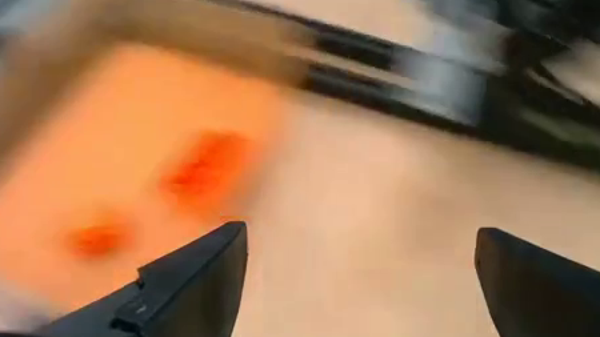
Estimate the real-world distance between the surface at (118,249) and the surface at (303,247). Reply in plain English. The distance is about 12.6 centimetres.
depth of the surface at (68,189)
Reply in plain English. About 32.3 centimetres from the camera.
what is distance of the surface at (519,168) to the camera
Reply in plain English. I'd say 35.9 centimetres.
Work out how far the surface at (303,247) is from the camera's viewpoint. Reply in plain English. It's roughly 31.2 centimetres from the lens.
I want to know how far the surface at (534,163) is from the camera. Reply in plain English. The camera is 36.3 centimetres from the surface at (534,163).
